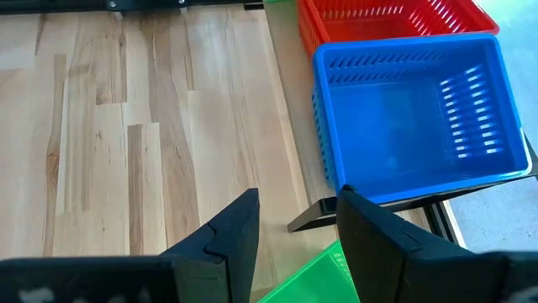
<question>If this image were displayed normally, would the part of the blue basket at (417, 119) show up on the left or right half? Return JSON.</question>
<answer>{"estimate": "right"}</answer>
<question>Would the horizontal pixel coordinate of the centre be smaller than that of the blue basket at (417, 119)? Return JSON.</question>
<answer>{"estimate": "yes"}</answer>
